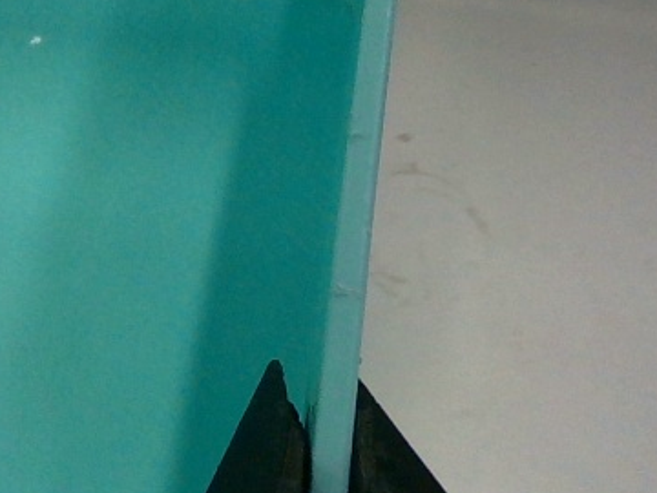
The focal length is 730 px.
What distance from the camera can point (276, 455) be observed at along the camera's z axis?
0.079 metres

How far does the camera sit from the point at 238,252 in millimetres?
186

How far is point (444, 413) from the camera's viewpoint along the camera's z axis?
0.964ft

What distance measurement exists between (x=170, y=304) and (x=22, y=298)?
0.130 ft

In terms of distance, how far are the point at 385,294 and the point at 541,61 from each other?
0.158m

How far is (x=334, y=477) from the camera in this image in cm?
7.7

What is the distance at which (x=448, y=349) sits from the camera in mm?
306

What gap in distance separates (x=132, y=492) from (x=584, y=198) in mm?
251

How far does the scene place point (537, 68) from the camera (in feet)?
1.249

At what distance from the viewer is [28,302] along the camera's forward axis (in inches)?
7.23

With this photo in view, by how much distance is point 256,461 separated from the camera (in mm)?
79

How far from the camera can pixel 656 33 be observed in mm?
398

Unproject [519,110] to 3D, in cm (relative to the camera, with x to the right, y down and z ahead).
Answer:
(9.2, -6.6, 36.7)

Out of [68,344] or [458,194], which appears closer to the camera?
[68,344]

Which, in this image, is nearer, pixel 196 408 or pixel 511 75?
pixel 196 408

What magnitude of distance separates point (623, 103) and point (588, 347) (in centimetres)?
13.3

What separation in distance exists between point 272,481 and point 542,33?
1.193ft

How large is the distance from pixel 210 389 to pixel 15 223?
7.0cm

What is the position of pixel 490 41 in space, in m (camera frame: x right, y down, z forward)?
(0.083, -0.107, 0.388)

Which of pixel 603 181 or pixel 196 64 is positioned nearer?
pixel 196 64

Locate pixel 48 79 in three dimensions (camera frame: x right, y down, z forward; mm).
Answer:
(-81, -48, 202)
